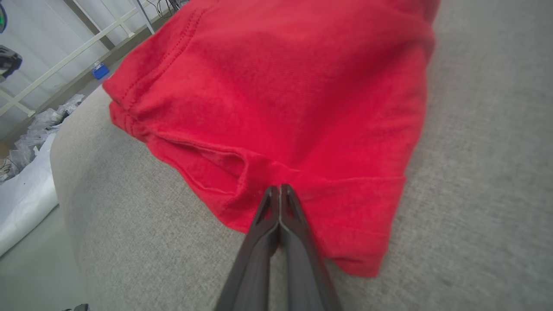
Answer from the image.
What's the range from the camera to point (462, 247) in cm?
7.6 cm
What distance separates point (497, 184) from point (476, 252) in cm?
3.1 cm
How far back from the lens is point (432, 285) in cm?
7.4 cm
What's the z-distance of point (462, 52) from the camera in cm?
12.7 cm
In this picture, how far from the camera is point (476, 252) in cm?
7.4 cm
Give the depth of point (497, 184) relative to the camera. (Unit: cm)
8.2 cm
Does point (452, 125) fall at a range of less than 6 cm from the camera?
no
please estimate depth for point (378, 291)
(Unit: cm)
7.9 cm
